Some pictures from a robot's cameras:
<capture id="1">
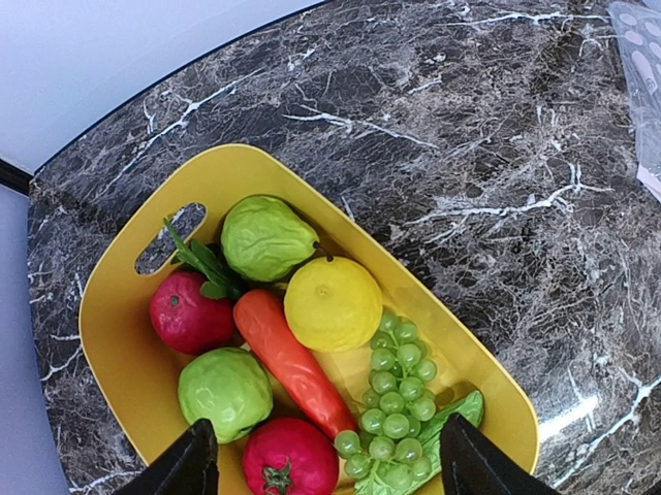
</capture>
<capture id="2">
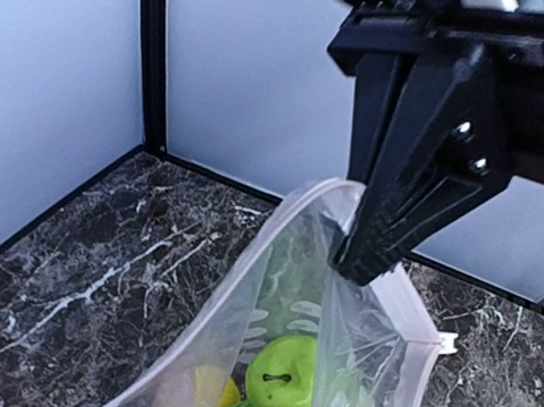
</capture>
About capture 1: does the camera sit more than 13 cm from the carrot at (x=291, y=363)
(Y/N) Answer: Y
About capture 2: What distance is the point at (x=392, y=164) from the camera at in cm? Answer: 14.3 cm
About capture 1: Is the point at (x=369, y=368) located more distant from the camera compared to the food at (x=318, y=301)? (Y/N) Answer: Y
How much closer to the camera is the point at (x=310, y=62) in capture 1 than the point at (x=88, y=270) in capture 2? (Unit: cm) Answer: 13.9 cm
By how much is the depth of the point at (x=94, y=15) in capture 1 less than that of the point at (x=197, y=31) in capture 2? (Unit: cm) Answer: 33.0 cm
